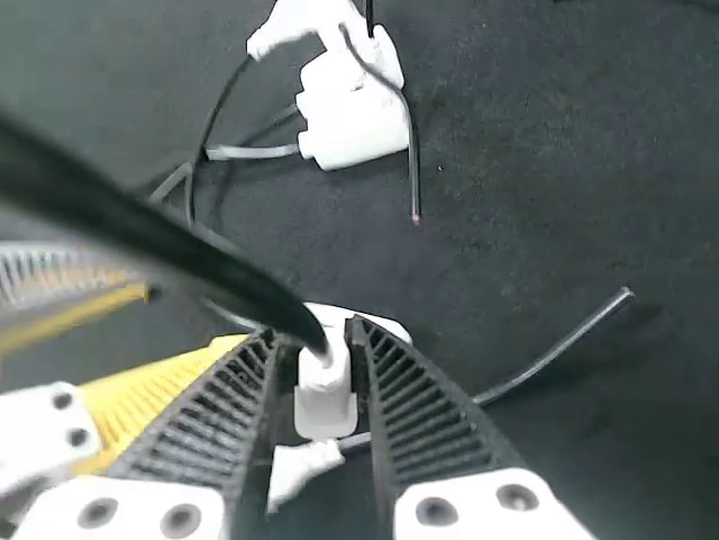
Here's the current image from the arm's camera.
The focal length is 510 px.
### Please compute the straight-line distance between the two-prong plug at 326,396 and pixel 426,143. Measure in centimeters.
17.1 centimeters

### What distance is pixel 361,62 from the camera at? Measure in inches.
9.7 inches

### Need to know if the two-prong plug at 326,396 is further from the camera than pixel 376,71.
no

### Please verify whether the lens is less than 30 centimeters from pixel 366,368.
yes

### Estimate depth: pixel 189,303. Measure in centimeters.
26.6 centimeters

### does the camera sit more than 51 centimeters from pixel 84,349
no

